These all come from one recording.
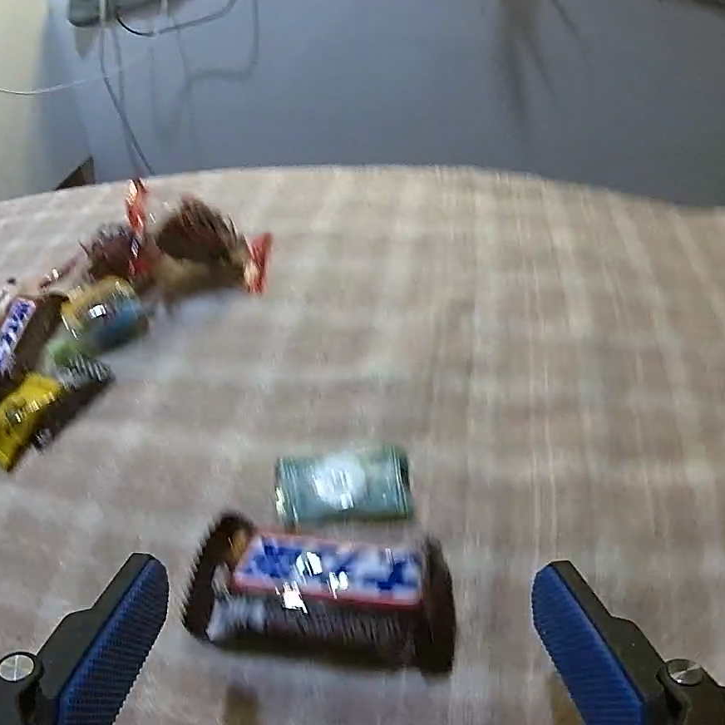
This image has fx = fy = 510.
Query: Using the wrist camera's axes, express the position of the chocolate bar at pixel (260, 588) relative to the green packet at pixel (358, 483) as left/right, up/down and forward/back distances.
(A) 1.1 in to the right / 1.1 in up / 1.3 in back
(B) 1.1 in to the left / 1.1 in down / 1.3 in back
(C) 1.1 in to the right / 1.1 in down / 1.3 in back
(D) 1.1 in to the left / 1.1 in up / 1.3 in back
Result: (B)
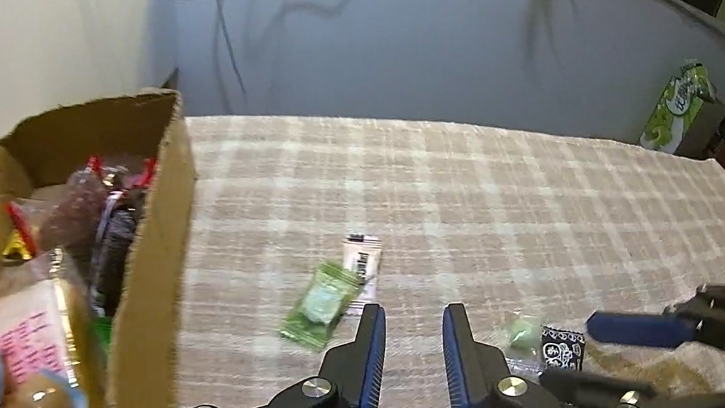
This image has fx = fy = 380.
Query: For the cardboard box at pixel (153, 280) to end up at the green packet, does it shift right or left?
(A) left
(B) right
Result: (B)
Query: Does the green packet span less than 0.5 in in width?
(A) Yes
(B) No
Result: (B)
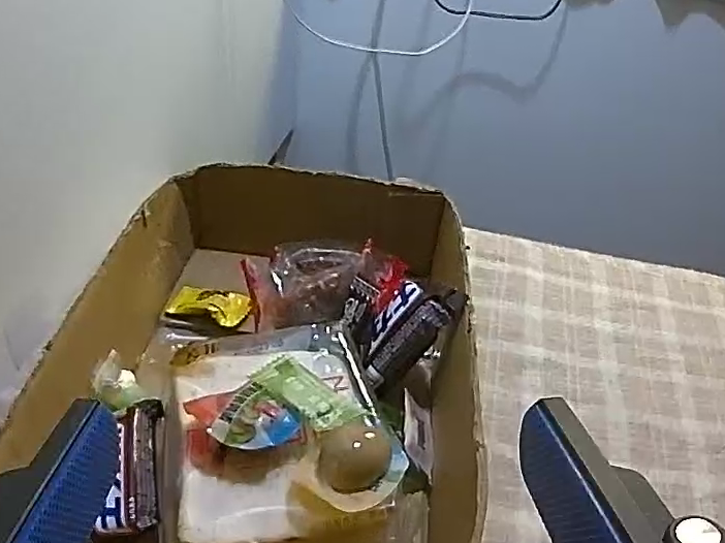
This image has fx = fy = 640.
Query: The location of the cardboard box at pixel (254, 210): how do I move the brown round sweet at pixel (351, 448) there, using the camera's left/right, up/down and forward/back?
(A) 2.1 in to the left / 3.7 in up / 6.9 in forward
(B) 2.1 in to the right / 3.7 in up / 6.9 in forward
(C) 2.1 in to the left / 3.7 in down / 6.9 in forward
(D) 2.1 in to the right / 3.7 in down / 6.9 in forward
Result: (A)
